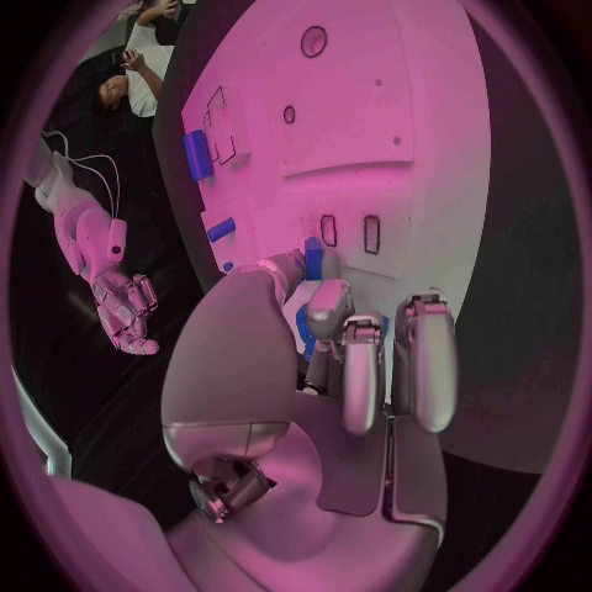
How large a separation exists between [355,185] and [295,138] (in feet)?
0.188

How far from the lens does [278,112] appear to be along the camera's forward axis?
108 millimetres

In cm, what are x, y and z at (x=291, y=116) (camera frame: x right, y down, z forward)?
(-0.6, -11.4, 10.3)

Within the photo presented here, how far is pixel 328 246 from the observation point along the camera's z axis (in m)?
0.144

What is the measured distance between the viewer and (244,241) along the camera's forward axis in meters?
0.219

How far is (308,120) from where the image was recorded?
0.322 ft

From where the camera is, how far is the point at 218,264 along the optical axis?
315 millimetres

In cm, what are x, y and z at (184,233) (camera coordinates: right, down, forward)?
(-37.0, -16.4, 45.4)

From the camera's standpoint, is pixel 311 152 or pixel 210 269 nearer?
pixel 311 152

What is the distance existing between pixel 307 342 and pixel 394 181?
0.176 meters

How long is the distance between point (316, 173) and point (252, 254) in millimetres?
132

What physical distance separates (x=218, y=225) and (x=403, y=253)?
21.2cm

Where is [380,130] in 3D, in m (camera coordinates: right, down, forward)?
(0.050, -0.082, 0.076)

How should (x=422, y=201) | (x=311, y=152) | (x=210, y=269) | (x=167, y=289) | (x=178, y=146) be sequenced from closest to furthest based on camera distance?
(x=422, y=201), (x=311, y=152), (x=178, y=146), (x=210, y=269), (x=167, y=289)

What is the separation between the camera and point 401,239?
0.338ft

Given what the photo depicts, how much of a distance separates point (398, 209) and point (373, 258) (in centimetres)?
3.7

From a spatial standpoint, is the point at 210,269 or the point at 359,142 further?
the point at 210,269

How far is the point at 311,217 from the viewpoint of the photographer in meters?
0.142

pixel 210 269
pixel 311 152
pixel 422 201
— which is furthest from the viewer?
pixel 210 269

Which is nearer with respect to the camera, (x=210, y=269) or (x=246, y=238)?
(x=246, y=238)

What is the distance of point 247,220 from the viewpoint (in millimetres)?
202

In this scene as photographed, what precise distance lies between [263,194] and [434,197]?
162mm

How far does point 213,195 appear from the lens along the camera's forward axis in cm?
23.7
